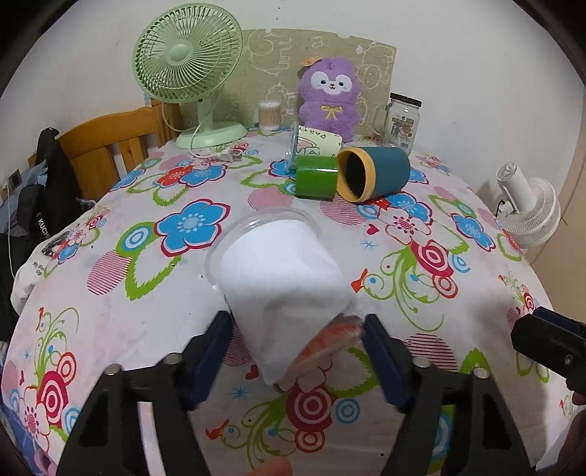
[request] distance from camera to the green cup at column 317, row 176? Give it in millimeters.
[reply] 237 millimeters
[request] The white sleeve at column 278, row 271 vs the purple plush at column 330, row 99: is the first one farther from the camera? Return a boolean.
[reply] false
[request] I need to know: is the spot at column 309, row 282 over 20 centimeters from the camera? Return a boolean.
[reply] false
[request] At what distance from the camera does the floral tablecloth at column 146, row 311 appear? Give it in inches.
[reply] 5.7 inches
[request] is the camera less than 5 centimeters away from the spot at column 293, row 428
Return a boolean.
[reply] false
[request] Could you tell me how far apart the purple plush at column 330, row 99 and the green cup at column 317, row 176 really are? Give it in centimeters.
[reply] 29.4 centimeters
